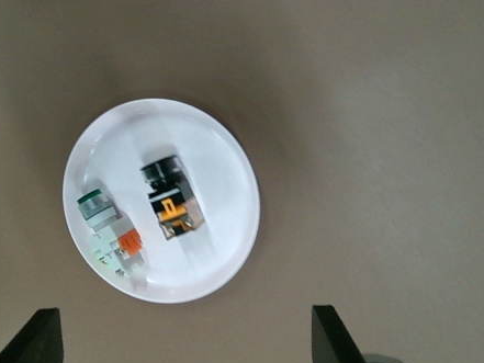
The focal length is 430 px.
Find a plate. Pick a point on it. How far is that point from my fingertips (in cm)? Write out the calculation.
Where the fingertips would meet: pixel (186, 314), depth ≈ 16.4 cm
Plate: pixel (188, 267), depth ≈ 38.8 cm
Forward = object depth - fingertip depth = 38.8 - 16.4 = 22.4 cm
Right of the fingertips ≈ -1.3 cm
Down from the fingertips ≈ 3.8 cm
Straight-line distance = √(forward² + right² + down²) = √(22.4² + (-1.3)² + 3.8²) = 22.8 cm
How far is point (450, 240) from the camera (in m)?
0.341
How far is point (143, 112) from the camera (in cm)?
37.9
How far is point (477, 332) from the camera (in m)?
0.343
